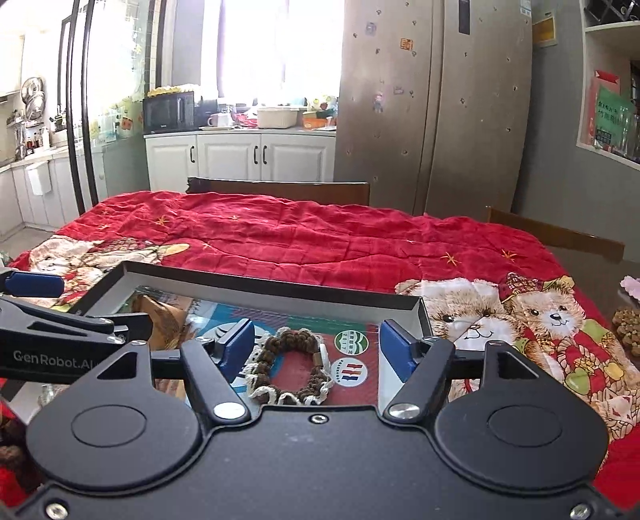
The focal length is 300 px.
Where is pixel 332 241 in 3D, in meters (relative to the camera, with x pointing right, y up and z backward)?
(0.020, 0.015, -0.421)

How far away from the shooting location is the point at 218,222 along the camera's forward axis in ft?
1.50

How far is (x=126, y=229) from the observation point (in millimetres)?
435

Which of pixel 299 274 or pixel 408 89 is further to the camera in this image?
pixel 408 89

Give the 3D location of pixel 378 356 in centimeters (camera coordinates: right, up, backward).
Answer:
(5.0, -8.6, -23.3)

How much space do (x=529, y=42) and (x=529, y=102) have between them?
314 mm

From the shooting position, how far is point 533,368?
0.07m

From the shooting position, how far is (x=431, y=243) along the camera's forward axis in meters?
0.44

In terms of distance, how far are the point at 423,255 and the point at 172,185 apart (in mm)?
1922

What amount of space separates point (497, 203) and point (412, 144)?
0.52 m

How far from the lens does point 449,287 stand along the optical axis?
0.33m

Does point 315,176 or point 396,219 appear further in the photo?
point 315,176

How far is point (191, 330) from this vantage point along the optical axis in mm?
247

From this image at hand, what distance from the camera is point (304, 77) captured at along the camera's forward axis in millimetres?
1835

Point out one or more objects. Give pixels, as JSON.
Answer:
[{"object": "beaded bracelet", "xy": [290, 370]}]

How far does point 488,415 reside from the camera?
0.159ft

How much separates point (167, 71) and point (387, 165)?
1880 millimetres

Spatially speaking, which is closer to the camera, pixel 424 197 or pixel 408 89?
pixel 408 89
